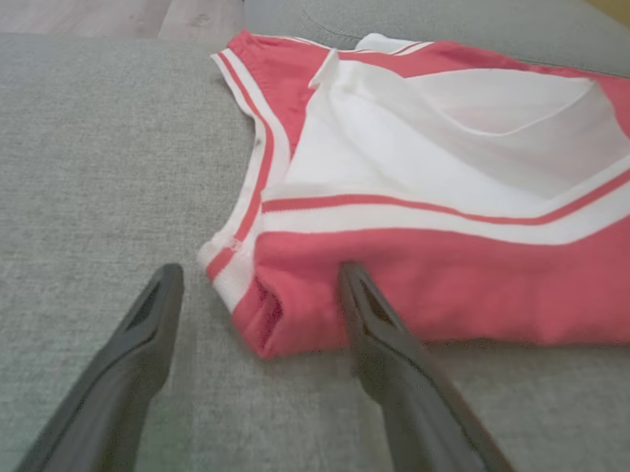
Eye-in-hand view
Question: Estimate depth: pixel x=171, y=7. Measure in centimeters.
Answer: 131.1

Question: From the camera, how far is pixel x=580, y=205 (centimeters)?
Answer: 15.7

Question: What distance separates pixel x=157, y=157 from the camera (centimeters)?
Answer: 14.8

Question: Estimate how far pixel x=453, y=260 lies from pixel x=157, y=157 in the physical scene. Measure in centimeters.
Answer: 11.1

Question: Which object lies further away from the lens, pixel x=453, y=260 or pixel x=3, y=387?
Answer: pixel x=453, y=260

